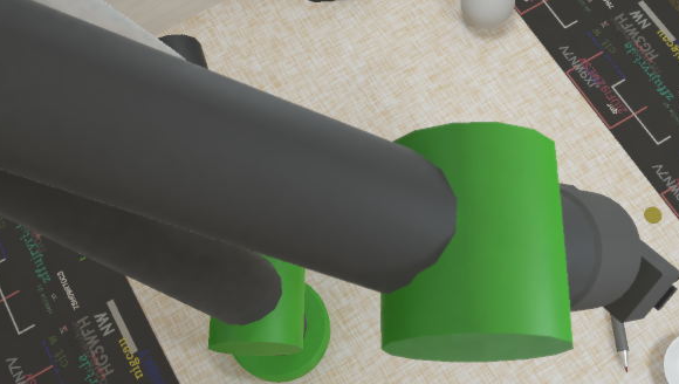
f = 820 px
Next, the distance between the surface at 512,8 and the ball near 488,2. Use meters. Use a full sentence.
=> A string stretched from the surface at 512,8 to the ball near 488,2 would measure 0.036 metres.
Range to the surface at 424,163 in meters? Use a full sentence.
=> The camera is separated from the surface at 424,163 by 0.351 metres.
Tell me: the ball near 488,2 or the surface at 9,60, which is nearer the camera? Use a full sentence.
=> Of the ball near 488,2 and the surface at 9,60, the shallower in depth is the surface at 9,60.
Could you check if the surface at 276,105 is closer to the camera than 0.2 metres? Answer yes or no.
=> No.
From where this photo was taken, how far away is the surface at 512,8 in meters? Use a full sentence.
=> Relative to the camera, the surface at 512,8 sits at a depth of 0.990 metres.
